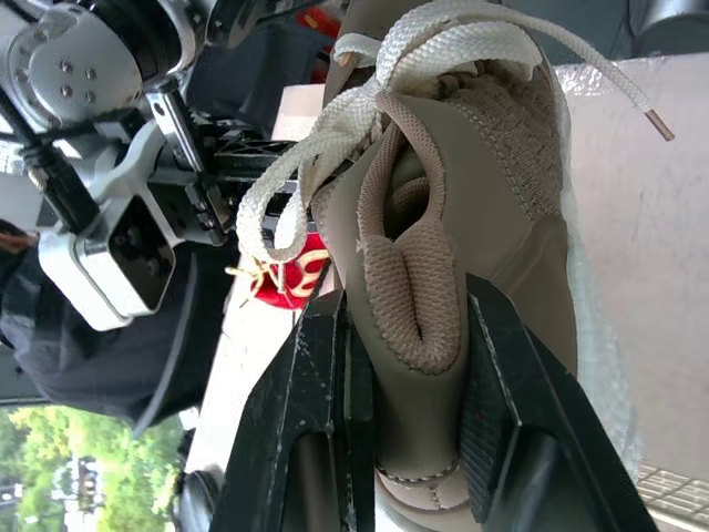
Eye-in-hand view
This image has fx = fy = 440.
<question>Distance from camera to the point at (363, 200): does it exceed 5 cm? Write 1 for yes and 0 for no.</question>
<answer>1</answer>
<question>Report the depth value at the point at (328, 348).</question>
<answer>about 6.6 cm</answer>
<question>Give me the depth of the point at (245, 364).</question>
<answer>about 60.0 cm</answer>
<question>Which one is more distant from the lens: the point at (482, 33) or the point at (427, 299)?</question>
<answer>the point at (482, 33)</answer>
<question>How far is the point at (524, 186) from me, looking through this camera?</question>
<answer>about 11.1 cm</answer>
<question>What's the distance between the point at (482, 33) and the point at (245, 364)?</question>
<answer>about 56.1 cm</answer>
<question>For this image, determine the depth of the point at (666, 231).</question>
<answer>about 25.7 cm</answer>
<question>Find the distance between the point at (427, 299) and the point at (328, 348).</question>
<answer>about 1.8 cm</answer>
